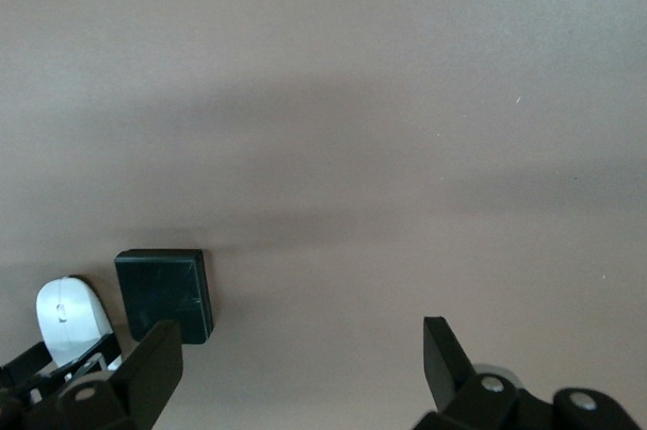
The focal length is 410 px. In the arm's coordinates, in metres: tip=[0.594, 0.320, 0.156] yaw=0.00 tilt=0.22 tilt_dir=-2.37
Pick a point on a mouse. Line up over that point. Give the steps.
Mouse: at (73, 317)
Going straight down, the gripper lands at: (345, 200)
Offset right in the picture ≈ -0.238 m
Offset up in the picture ≈ -0.113 m
Picture right, in the arm's axes = (cos(yaw), sin(yaw)) = (cos(0.00), sin(0.00)) = (1.000, 0.000)
Picture up, in the arm's axes = (-sin(yaw), cos(yaw)) = (0.000, 1.000)
Move = offset right * picture right + offset up * picture up = -0.238 * (1.000, 0.000) + (-0.113) * (0.000, 1.000) = (-0.238, -0.113) m
Target = tip + move = (0.594, 0.320) + (-0.238, -0.113) = (0.356, 0.207) m
Distance to move = sqrt((-0.238)^2 + (-0.113)^2) = 0.263 m
Lined up already (within 0.02 m)? 0.263 >= 0.02, so no
